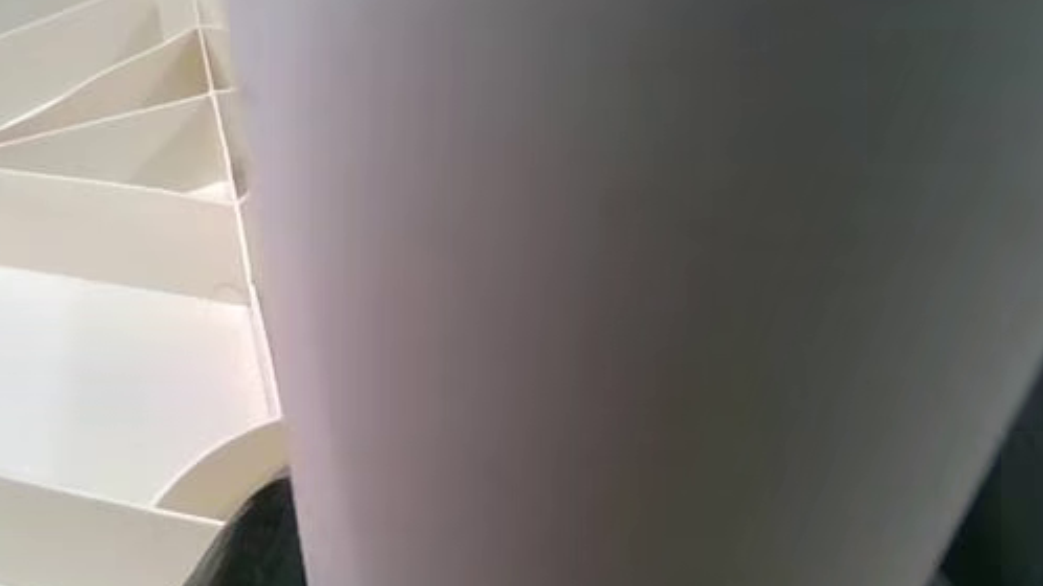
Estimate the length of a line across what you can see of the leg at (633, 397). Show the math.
Real span ≈ 5.0 cm
Opposite edges: (281, 397), (1025, 397)
Span in the image = 1025 - 281 = 744 px
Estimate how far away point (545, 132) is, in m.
0.042
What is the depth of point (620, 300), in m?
0.046
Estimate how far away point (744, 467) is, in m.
0.051
